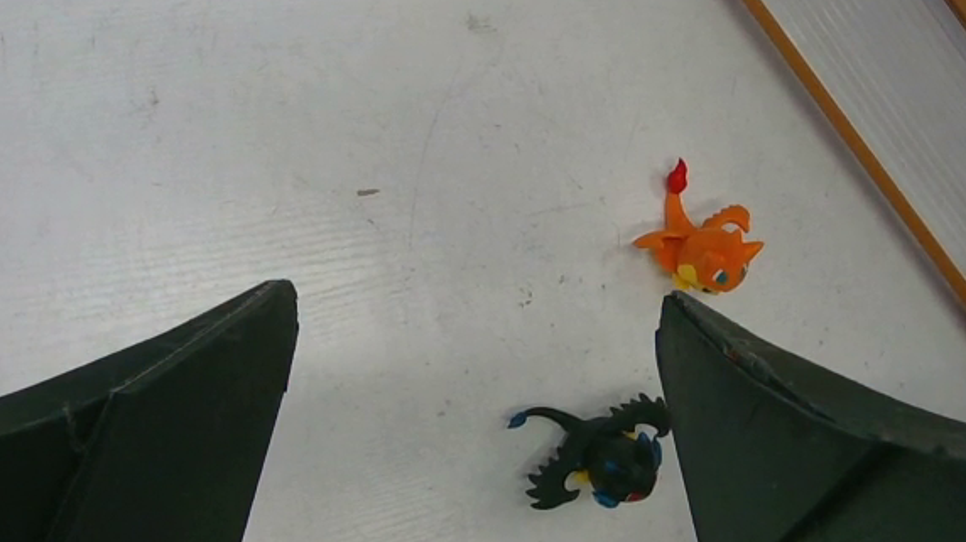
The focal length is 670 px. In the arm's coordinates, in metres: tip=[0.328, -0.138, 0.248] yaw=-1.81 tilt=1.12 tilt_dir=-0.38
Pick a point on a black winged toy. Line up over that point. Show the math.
Black winged toy: at (607, 453)
Spot straight below the gripper: (372, 341)
Gap right in the image ≈ 0.121 m
Gap up in the image ≈ -0.056 m
Image right, in the arm's axes = (cos(yaw), sin(yaw)) = (cos(-1.81), sin(-1.81)) = (-0.237, -0.972)
Image up, in the arm's axes = (-sin(yaw), cos(yaw)) = (0.972, -0.237)
Move = gap right × image right + gap up × image up = 0.121 × (-0.237, -0.972) + (-0.056) × (0.972, -0.237) = (-0.083, -0.104) m
New position = tip + move = (0.328, -0.138) + (-0.083, -0.104) = (0.245, -0.242) m
Distance to move = √((-0.083)² + (-0.104)²) = 0.133 m
Lined up before the move (within 0.02 m)? 0.133 ≥ 0.02, so no
